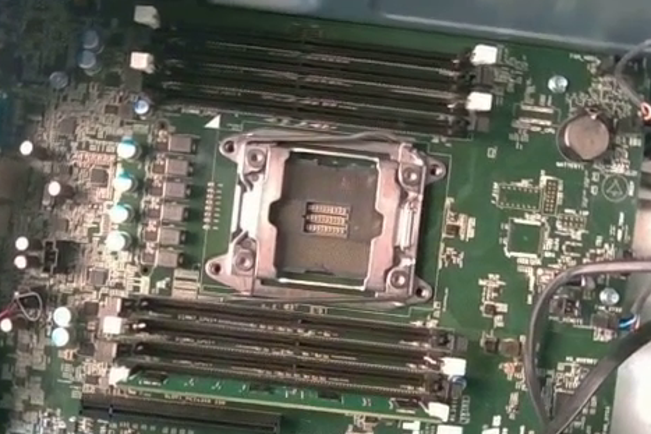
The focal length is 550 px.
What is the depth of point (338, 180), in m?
0.251
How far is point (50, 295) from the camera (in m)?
0.254
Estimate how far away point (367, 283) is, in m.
0.247
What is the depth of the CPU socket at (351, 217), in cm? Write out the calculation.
Real span ≈ 8.5 cm
Edge pixels: (232, 212), (420, 220)
Span in the image = √((420 - 232)² + (220 - 212)²) = 188 px
Depth = focal length × real span / span in the image = 550 × 8.5 / 188 = 24.9 cm
